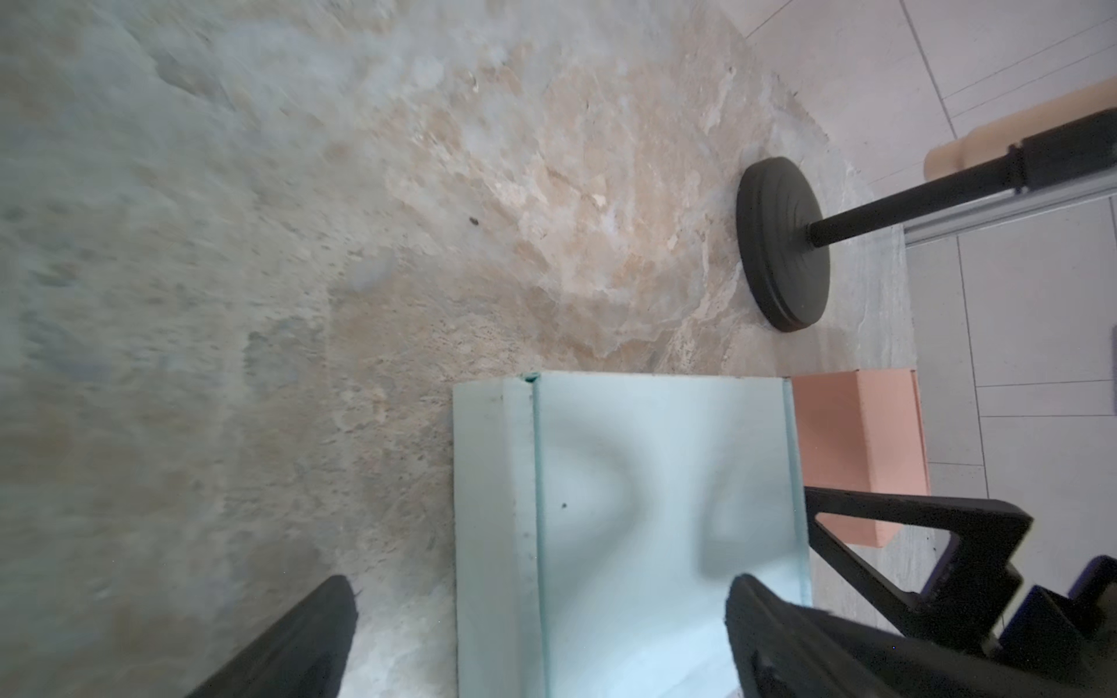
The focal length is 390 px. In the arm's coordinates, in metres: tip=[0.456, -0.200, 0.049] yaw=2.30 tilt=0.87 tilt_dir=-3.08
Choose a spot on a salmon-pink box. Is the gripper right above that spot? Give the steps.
Salmon-pink box: pixel (858, 447)
Spot straight below the gripper: (536, 597)
Error right in the picture ≈ 0.245 m
Error up in the picture ≈ 0.032 m
Picture right, in the arm's axes = (cos(yaw), sin(yaw)) = (cos(2.30), sin(2.30)) = (-0.666, 0.746)
Picture up, in the arm's axes = (-sin(yaw), cos(yaw)) = (-0.746, -0.666)
Move = error right × picture right + error up × picture up = 0.245 × (-0.666, 0.746) + 0.032 × (-0.746, -0.666) = (-0.187, 0.161) m
Target = tip + move = (0.456, -0.200) + (-0.187, 0.161) = (0.269, -0.039) m
Distance to move = √((-0.187)² + 0.161²) = 0.247 m
Lined up (within 0.02 m)? 0.247 ≥ 0.02, so no
